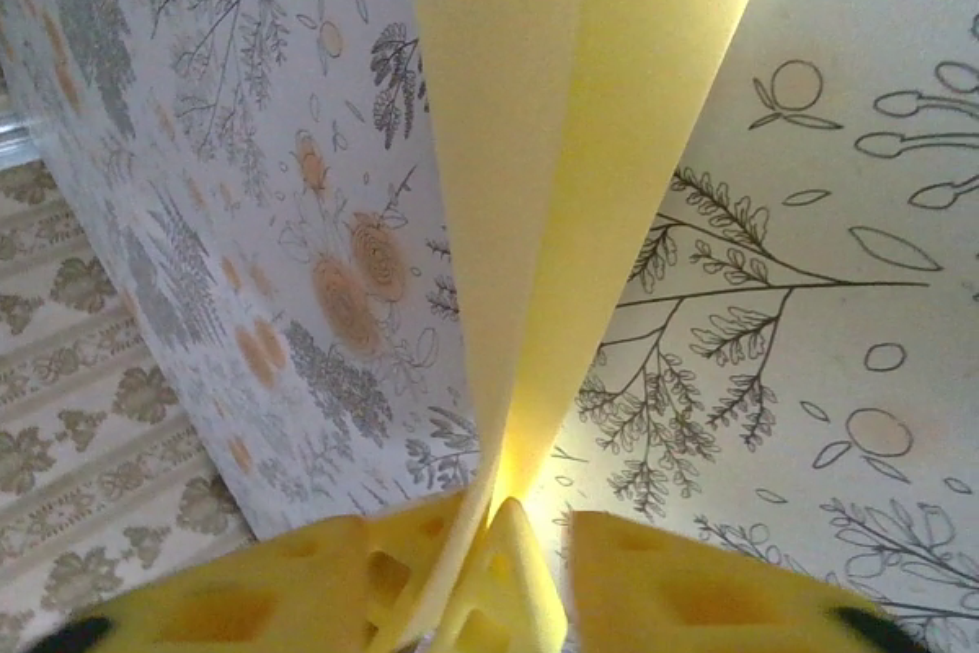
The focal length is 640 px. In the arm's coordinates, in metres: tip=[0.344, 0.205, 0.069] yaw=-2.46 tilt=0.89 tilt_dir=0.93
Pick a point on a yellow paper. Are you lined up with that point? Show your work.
Yellow paper: at (578, 28)
Spot straight below the gripper: (690, 373)
Offset right in the image: about -0.026 m
Offset up in the image: about 0.060 m
Image right, in the arm's axes = (cos(yaw), sin(yaw)) = (cos(-2.46), sin(-2.46)) = (-0.777, -0.630)
Image up, in the arm's axes = (-sin(yaw), cos(yaw)) = (0.630, -0.777)
Move = offset right * image right + offset up * image up = -0.026 * (-0.777, -0.630) + 0.060 * (0.630, -0.777) = (0.058, -0.030) m
Goal = tip + move = (0.344, 0.205) + (0.058, -0.030) = (0.402, 0.175) m
Distance to move = sqrt(0.058^2 + (-0.030)^2) = 0.065 m
Lined up (within 0.02 m)? 0.065 >= 0.02, so no
